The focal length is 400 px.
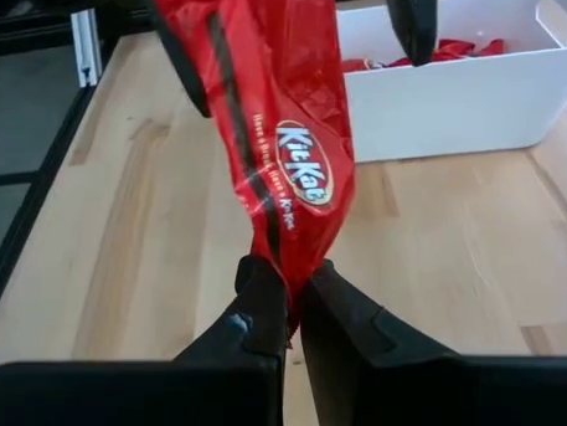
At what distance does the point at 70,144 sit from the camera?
363mm

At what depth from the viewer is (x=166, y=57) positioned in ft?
1.471

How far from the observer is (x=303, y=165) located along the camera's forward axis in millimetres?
95

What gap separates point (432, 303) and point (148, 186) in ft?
0.722

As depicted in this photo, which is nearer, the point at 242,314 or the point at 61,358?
the point at 242,314

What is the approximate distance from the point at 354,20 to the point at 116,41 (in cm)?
30.5

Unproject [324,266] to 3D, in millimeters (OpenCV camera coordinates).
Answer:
(10, 13, 99)

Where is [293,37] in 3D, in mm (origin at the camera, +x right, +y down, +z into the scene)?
(2, -41, 95)

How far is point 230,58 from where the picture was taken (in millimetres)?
92

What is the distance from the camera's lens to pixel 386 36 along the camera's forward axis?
35.7cm

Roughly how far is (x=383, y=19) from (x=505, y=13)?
97mm

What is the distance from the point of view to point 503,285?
23.4 cm

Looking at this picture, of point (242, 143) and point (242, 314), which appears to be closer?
point (242, 314)

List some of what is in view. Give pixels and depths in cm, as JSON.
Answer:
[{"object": "red candy packet", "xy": [288, 126], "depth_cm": 9.5}]

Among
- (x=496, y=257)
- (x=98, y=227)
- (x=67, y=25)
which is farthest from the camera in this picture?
(x=67, y=25)

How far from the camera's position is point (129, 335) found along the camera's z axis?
9.30 inches

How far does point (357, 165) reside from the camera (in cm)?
30.6

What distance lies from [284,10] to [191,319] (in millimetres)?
191
